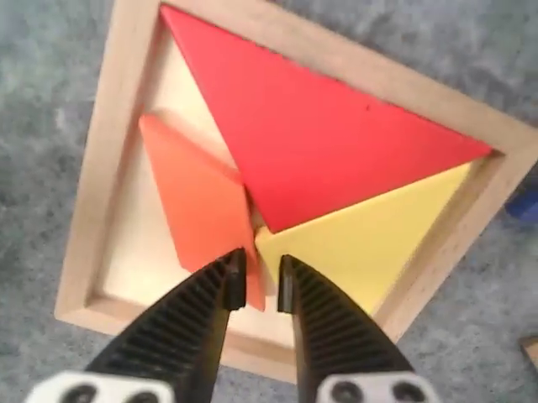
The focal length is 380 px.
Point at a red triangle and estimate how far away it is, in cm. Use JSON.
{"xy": [316, 146], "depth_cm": 10.4}
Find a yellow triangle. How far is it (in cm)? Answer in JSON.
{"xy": [361, 243], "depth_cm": 12.2}
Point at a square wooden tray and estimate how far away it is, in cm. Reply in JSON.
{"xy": [120, 264], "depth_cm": 13.1}
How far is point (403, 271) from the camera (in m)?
0.127
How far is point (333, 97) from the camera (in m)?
0.098
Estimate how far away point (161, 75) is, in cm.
10.1
